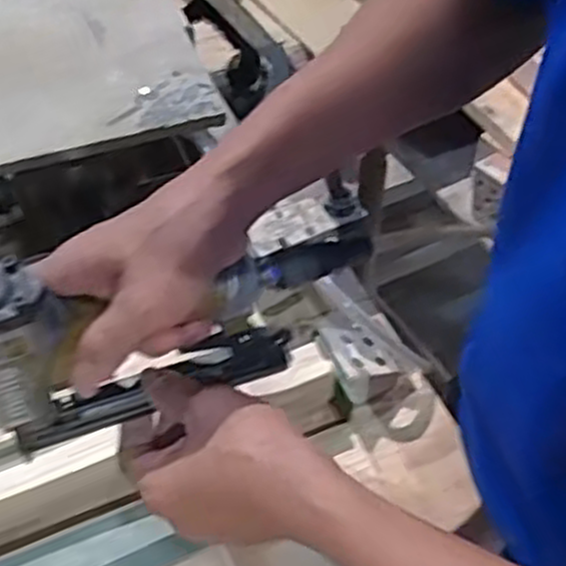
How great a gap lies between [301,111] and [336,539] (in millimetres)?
217

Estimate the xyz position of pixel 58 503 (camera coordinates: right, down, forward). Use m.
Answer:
(-0.156, 0.151, 0.555)

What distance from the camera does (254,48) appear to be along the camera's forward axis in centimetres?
110.2

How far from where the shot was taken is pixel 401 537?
0.372 m

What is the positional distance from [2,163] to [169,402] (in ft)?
0.947

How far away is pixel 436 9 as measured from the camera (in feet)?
1.437

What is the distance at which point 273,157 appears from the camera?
1.392ft

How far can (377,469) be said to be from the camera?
0.594 meters

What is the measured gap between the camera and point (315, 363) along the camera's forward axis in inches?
23.04

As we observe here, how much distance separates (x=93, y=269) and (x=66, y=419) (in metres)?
0.115

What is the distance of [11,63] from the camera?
2.359ft

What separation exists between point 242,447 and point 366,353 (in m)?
0.241

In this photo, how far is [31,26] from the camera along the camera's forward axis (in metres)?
0.760

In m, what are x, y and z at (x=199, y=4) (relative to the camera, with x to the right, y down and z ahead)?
(-0.129, -0.429, 1.202)

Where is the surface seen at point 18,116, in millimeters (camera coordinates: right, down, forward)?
(-228, -143, 667)

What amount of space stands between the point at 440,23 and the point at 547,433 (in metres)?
0.222

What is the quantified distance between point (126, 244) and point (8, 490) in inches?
8.49

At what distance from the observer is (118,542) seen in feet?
1.759
